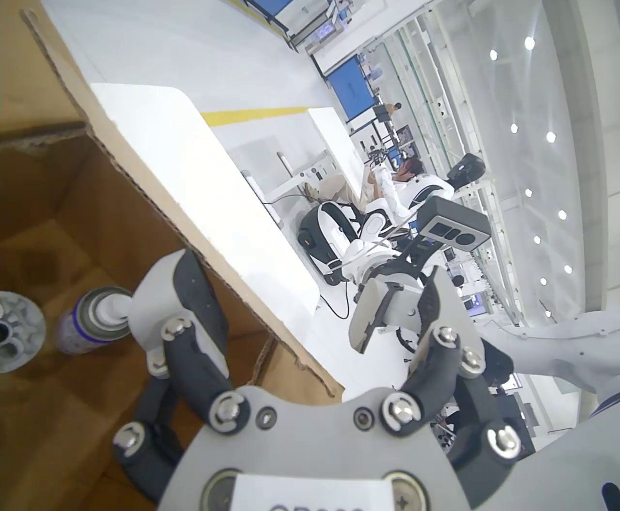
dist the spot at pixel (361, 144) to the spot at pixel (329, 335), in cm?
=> About 215.1 centimeters
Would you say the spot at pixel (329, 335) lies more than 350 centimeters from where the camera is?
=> No
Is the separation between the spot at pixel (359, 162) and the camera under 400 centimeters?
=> Yes
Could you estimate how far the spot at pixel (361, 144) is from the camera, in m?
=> About 2.689 meters
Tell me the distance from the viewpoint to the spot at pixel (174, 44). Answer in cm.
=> About 148.2 centimeters
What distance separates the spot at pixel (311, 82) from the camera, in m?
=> About 4.454 meters
